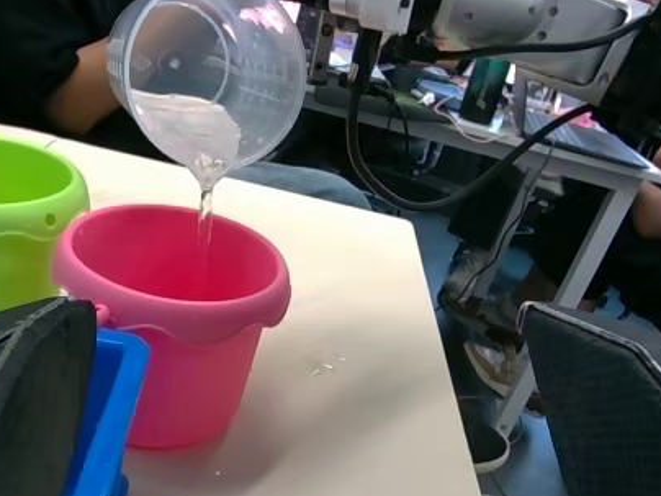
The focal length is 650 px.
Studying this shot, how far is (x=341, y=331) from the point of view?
1.448 ft

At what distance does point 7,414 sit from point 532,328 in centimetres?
7.5

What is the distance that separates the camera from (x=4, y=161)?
371mm

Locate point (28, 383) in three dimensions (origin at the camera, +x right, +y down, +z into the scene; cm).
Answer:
(-3.3, 1.5, 6.8)

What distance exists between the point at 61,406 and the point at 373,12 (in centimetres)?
28.5

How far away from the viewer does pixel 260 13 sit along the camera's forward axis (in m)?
0.286

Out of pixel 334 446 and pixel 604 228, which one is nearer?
pixel 334 446

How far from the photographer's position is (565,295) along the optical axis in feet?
4.066

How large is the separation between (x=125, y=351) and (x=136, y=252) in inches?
4.33

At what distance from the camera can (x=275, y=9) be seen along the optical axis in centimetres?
28.4

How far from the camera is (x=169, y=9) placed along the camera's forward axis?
295 mm

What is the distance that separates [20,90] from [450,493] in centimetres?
81.4

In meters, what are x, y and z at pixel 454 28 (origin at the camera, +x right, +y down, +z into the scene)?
(0.064, -0.116, 0.353)

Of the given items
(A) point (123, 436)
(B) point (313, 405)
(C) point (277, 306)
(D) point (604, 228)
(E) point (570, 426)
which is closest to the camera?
(E) point (570, 426)

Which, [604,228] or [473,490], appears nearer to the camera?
[473,490]

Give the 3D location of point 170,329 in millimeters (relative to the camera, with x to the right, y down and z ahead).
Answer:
(-66, 34, 259)

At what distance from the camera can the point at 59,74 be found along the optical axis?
887 millimetres

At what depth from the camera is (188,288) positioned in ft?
1.153

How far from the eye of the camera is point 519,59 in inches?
14.78

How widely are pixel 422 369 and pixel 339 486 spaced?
0.424 ft

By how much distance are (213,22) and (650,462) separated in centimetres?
27.2

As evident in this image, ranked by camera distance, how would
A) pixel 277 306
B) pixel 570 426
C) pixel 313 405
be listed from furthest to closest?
pixel 313 405, pixel 277 306, pixel 570 426

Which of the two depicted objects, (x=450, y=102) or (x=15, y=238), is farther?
(x=450, y=102)
